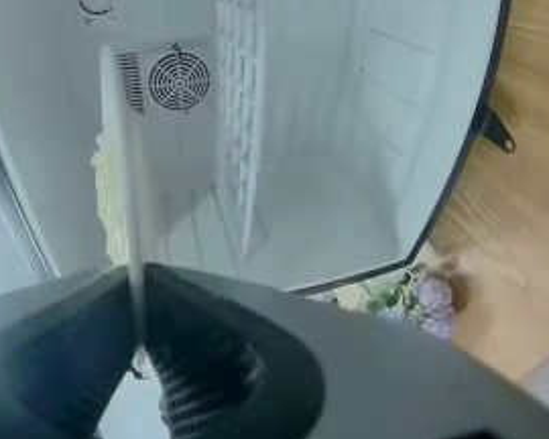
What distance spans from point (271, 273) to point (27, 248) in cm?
26.6

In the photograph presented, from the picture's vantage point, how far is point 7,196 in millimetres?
170

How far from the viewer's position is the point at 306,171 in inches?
19.08

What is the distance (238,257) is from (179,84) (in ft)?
0.750

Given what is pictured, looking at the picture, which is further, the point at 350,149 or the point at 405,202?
the point at 350,149

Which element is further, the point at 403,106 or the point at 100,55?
the point at 403,106

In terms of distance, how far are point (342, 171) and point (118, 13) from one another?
0.386 meters

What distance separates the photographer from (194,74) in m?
0.346

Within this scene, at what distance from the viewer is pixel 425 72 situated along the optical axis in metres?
0.313

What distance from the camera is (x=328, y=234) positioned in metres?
0.428

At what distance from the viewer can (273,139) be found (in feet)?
1.486

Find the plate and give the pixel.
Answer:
(127, 181)

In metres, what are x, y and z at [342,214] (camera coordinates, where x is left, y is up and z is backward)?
(-0.091, 0.005, -0.449)

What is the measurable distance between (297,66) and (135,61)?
0.214 m

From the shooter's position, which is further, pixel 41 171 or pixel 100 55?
pixel 100 55

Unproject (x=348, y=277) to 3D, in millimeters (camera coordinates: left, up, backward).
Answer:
(-90, -70, -410)

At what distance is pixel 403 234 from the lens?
0.426 metres

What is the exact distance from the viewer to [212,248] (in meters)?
0.397
